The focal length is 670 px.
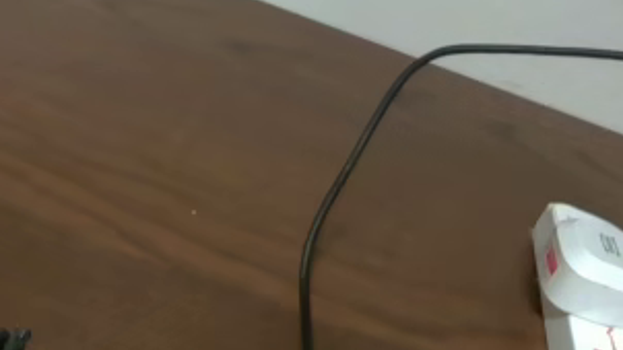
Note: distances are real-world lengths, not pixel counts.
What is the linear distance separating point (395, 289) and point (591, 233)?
0.11 metres

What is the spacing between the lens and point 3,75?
40.7cm

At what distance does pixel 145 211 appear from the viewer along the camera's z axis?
1.140ft

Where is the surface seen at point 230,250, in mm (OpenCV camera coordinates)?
(-40, 37, 340)

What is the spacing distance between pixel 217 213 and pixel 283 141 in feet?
0.29

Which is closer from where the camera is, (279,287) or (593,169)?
(279,287)

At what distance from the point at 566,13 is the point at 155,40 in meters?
0.35

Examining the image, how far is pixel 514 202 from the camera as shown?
0.45 metres

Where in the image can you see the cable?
[553, 50]

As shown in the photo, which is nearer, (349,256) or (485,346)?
(485,346)

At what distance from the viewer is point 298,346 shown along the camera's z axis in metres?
0.30

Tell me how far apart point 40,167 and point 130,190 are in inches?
1.87

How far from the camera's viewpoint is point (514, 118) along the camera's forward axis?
0.55 m

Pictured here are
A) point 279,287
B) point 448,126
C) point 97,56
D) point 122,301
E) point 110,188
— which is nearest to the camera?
point 122,301

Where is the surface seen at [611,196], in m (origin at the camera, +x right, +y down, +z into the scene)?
(0.224, 0.016, 0.490)

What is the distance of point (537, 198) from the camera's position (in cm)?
45.9

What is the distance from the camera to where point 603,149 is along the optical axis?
1.807ft

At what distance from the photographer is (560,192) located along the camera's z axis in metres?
0.47
